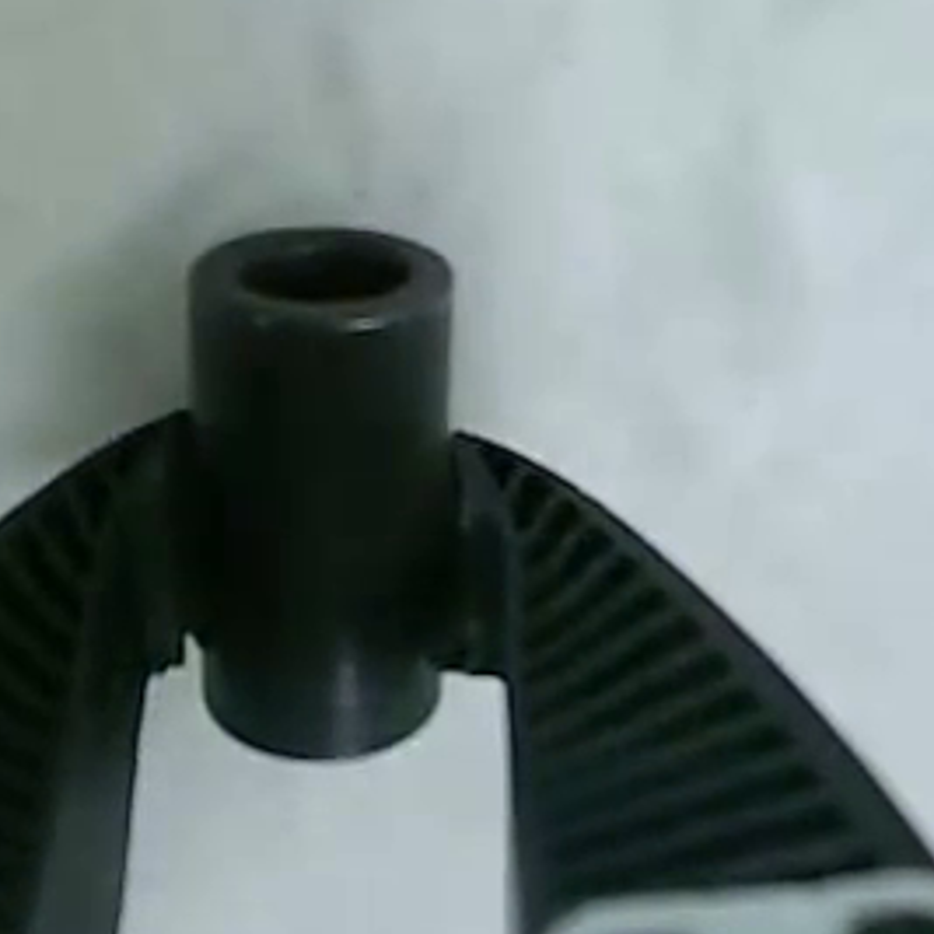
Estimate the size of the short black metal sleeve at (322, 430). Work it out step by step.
Actual size ≈ 4.3 cm
Opposite edges: (319, 231), (327, 756)
Size in pixels = √((327 - 319)² + (756 - 231)²) = 525 px
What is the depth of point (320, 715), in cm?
12.5
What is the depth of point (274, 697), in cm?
12.5
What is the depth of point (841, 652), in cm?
15.2
